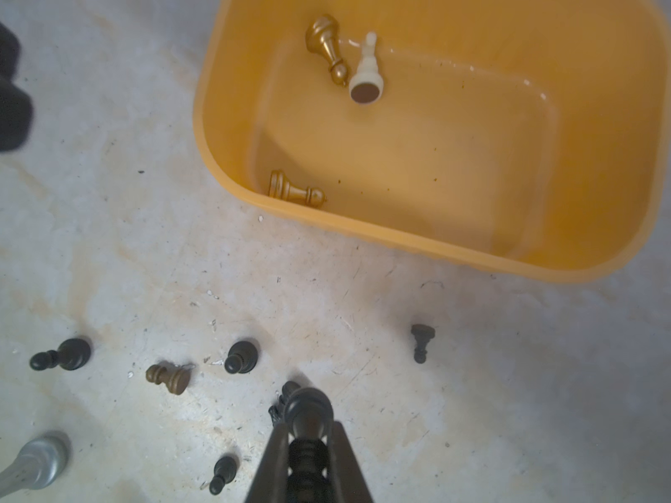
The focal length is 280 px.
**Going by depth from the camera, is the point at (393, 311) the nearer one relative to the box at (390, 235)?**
No

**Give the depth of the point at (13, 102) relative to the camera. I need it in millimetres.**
55

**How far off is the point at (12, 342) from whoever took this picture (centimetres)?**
18.3

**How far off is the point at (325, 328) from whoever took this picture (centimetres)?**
20.2

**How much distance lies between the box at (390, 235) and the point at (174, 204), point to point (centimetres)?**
16.2

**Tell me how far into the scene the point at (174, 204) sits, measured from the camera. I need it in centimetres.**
20.4

